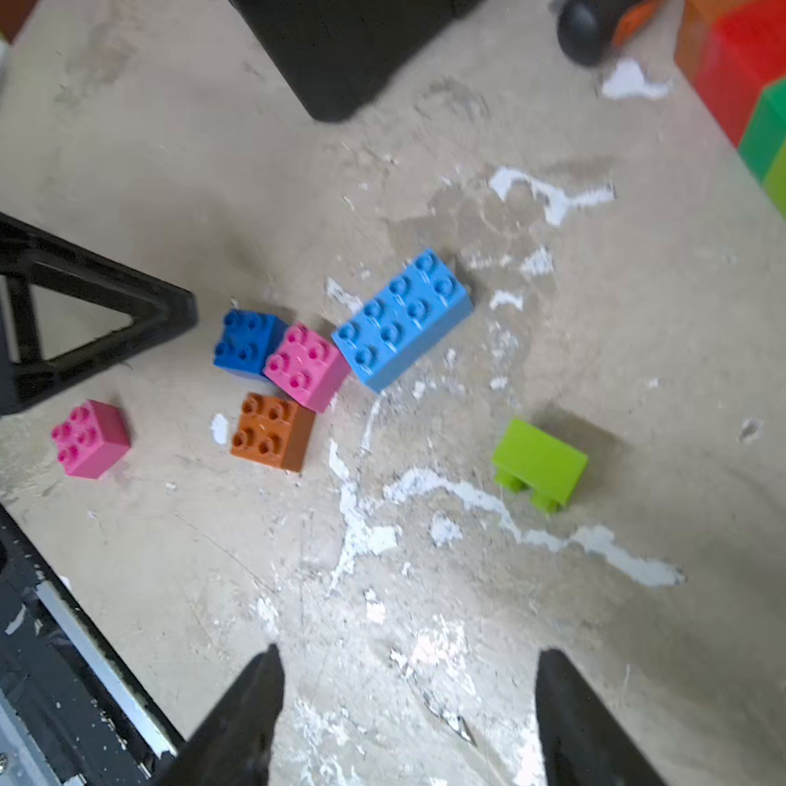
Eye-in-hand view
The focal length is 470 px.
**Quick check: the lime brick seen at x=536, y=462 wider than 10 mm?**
Yep

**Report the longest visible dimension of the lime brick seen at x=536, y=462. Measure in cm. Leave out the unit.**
3.1

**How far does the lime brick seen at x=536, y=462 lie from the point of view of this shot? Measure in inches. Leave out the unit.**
6.9

